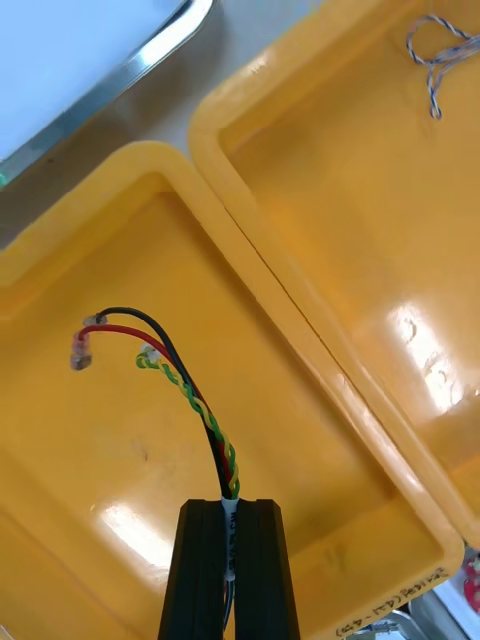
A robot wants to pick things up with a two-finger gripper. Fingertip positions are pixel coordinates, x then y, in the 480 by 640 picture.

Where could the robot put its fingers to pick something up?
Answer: [[155, 354], [193, 366]]

